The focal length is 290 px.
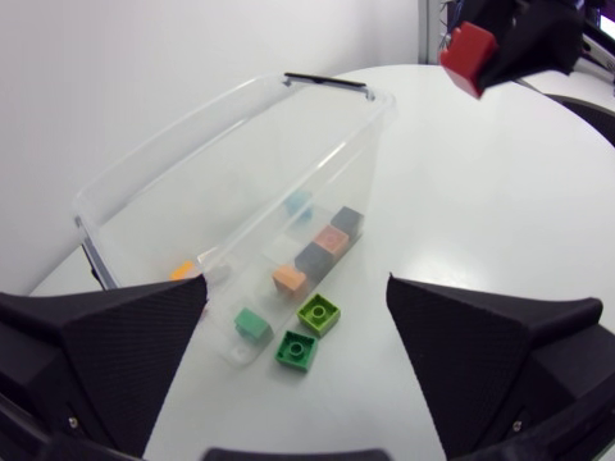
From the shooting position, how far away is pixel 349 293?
318mm

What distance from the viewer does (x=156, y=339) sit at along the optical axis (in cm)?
6.8

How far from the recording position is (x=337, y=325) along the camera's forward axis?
293mm

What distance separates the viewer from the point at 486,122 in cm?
52.5

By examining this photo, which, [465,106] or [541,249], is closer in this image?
[541,249]

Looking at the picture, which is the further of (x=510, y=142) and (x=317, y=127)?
(x=510, y=142)

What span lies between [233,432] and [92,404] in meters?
0.248

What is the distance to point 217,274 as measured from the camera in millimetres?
146

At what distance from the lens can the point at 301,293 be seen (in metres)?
0.299

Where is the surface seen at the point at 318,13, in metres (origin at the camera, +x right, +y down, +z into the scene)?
(0.036, -0.588, 0.630)

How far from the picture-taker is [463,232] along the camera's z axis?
34.9cm

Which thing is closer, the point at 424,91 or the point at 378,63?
the point at 424,91

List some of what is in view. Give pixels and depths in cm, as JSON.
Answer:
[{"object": "red brick", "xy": [469, 51], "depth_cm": 11.1}, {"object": "container", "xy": [233, 145], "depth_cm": 33.1}]

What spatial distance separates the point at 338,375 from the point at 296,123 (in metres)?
0.290

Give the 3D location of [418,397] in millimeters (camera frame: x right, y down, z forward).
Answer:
(106, 160, 230)

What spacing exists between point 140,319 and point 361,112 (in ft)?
0.911

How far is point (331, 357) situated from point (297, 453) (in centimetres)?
10.4

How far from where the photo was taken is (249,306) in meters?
0.221
